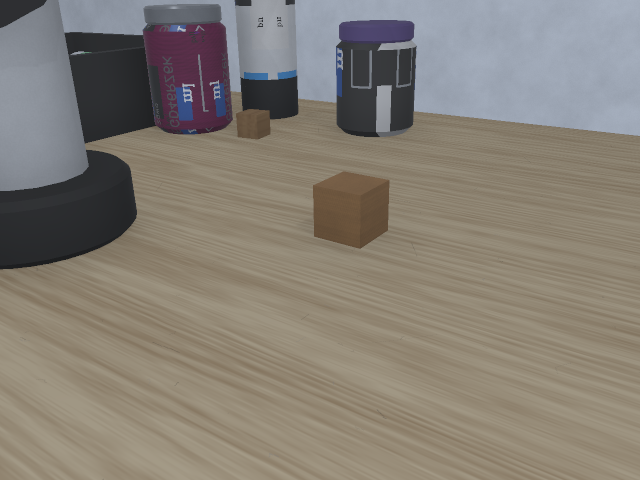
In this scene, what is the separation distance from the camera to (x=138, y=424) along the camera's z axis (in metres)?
0.19

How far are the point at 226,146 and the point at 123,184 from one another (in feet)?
0.64

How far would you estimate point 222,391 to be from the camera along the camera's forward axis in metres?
0.20

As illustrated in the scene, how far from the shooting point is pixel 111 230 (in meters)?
0.32

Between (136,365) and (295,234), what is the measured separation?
133 mm

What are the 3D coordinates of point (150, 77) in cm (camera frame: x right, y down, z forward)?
(-15.7, -15.0, 54.1)

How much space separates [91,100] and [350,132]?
0.766 feet

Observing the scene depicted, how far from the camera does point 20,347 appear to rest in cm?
23.0

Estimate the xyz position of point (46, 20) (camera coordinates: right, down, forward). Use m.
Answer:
(-0.134, -0.107, 0.286)

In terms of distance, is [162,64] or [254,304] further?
[162,64]

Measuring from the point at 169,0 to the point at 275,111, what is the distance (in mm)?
491

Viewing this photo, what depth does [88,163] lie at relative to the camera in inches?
13.40

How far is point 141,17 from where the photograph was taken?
1.02 meters

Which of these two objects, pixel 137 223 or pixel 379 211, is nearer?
pixel 379 211

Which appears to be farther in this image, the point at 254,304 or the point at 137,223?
the point at 137,223

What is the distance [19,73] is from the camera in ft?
0.92

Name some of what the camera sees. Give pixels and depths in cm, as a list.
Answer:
- jar [188, 67]: 52.1 cm
- cube [253, 124]: 52.5 cm

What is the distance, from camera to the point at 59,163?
30.6cm
